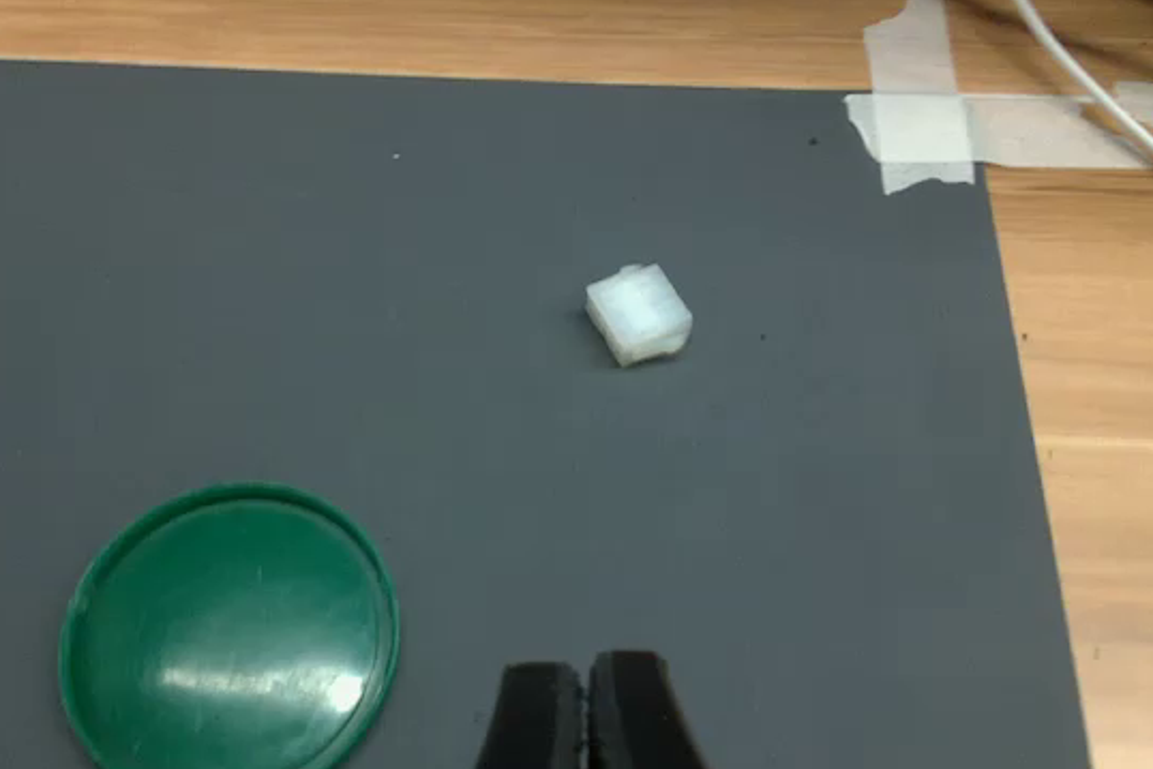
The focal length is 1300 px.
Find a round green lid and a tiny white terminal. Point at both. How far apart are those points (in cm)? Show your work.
Round green lid: pixel (232, 643), depth ≈ 33.9 cm
Tiny white terminal: pixel (639, 313), depth ≈ 38.3 cm
Difference in the image plane ≈ 14.1 cm
Depth difference = 38.3 - 33.9 = 4.4 cm
Straight-line distance = √(difference in the image plane² + depth difference²) = √(14.1² + 4.4²) = 14.8 cm
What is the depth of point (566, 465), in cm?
36.9
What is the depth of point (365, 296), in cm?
39.9
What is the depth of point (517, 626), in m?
0.34
